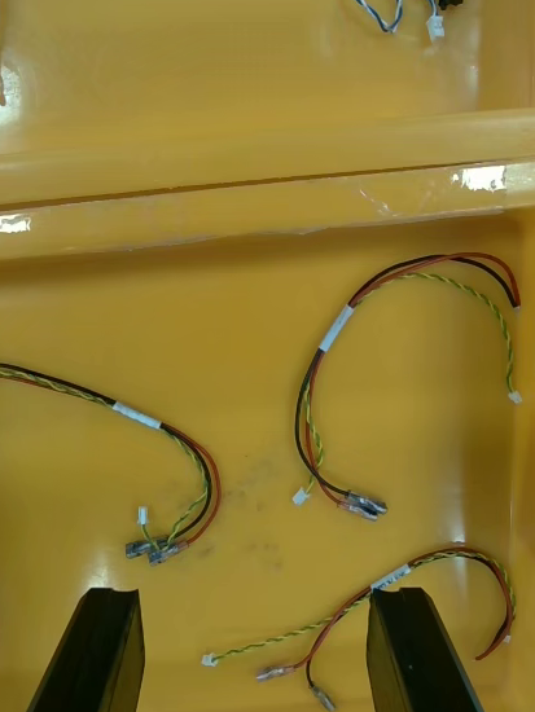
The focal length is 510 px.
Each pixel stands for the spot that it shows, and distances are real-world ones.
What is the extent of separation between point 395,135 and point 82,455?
0.199 meters

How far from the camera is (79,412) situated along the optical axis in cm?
24.5

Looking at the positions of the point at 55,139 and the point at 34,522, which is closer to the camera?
the point at 55,139

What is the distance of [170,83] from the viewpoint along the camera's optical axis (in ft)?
0.693

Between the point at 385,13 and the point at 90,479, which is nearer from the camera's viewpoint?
the point at 385,13

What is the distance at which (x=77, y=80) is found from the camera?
20.9 centimetres

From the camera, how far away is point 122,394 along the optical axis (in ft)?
0.800

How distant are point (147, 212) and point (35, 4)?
0.381 feet

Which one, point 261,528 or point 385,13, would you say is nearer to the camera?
point 385,13

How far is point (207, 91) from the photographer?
0.213m

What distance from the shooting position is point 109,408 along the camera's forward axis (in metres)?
0.245

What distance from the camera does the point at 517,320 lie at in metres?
0.243

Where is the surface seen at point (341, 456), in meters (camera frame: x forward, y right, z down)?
(0.257, 0.037, 0.050)

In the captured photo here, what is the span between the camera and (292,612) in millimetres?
279

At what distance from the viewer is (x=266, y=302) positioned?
23.6 centimetres

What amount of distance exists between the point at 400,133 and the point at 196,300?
4.49 inches

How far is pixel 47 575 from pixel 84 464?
7.0 cm

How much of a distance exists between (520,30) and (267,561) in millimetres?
272

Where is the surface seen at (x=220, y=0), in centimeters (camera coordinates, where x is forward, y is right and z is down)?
(20.4, -1.9, -14.4)

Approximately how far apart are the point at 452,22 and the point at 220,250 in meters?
0.135

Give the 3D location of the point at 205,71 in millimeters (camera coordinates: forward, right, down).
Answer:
(211, -26, -118)
